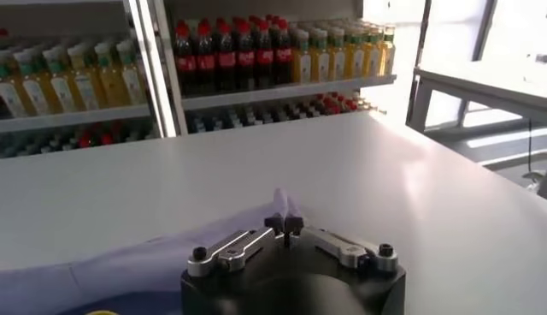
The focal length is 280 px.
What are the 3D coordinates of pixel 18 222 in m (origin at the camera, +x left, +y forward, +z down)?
(0.302, 0.324, 0.075)

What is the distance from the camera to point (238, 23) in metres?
1.056

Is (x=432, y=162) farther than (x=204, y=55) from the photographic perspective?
No

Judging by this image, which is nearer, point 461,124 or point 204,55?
point 204,55

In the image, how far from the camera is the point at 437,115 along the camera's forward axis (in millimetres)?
2213

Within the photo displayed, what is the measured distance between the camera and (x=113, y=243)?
11.39 inches

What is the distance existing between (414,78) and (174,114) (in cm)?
92.8

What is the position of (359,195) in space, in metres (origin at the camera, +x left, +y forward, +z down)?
(-0.102, 0.345, 0.045)

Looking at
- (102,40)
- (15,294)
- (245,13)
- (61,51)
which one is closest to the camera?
(15,294)

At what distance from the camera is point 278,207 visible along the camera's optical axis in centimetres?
32.0

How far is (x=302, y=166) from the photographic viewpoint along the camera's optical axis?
0.416 meters

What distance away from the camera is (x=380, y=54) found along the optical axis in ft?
3.702

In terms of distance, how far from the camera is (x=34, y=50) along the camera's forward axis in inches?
35.57

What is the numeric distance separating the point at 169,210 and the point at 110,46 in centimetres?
85.5

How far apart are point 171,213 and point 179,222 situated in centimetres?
2.2

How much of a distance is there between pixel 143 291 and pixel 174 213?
0.105 meters

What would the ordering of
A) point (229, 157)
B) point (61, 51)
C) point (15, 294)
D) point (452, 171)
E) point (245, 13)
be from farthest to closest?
point (245, 13), point (61, 51), point (229, 157), point (452, 171), point (15, 294)

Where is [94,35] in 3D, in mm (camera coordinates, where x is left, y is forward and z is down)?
(734, 1117, -495)

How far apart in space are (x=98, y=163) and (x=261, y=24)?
2.574 feet

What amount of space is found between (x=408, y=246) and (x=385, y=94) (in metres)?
1.807

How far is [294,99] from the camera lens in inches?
54.12

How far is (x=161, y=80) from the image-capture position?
865mm

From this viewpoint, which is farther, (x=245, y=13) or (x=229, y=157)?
(x=245, y=13)
